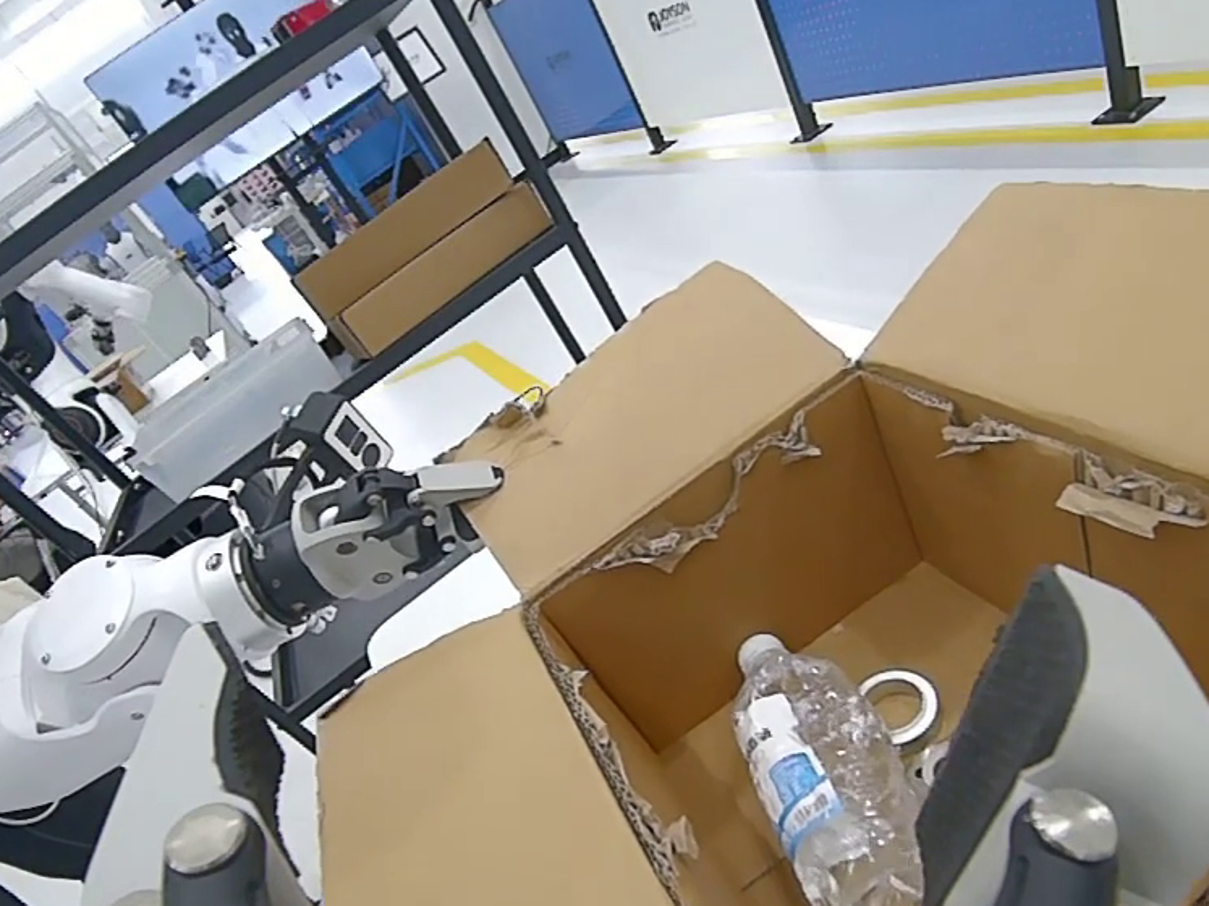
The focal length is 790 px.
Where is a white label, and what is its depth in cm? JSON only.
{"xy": [793, 790], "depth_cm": 37.5}
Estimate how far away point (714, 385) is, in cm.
44.8
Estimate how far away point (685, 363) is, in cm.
47.2
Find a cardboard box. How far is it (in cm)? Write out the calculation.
Position in the image: (505, 225)
Opposite edges: (345, 342), (540, 200)
Span in the image = √((540 - 345)² + (342 - 200)²) = 241 px
Physical span ≈ 29.9 cm
Distance = focal length · physical span / span in the image = 790 · 29.9 / 241 = 98.0 cm
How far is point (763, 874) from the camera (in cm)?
41.0
